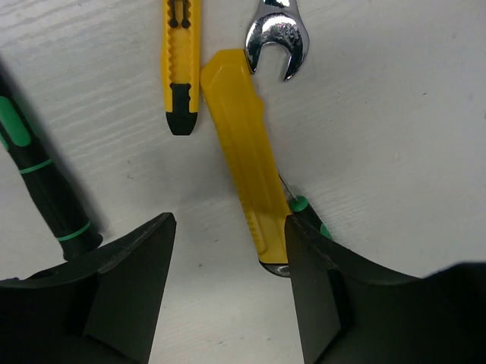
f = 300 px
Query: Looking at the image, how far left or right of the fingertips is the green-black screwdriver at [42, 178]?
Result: 0.081 m to the left.
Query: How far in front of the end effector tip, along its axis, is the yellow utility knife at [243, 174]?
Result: 0.014 m.
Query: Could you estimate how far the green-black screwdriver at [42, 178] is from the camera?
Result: 0.129 m.
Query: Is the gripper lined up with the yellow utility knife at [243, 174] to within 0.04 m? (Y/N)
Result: Y.
